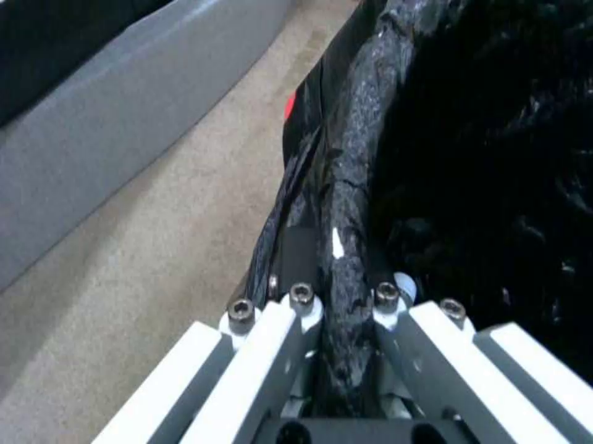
- How far is the spot at (5,139) from me, looking through this camera (metres)?
- Around 0.370m.
- Give me the range from the camera to the spot at (131,371). (Unit: metres)
- Estimated at 0.411m.
- whether the spot at (97,383) is farther from the viewer than the spot at (101,267)
- No
- Which has the larger depth value, the spot at (114,218) or the spot at (99,365)?
- The spot at (114,218) is more distant.
- Estimate the real-world distance between the spot at (279,52) and the spot at (114,218). (Unit: metres)
- Roughly 0.523m in a straight line.
- From this vantage point, how far off is the spot at (279,52) (metres)?
- Approximately 0.813m.
- How far do you reckon the spot at (131,371) is from the spot at (101,267) (metres)?
- I get 0.149m.
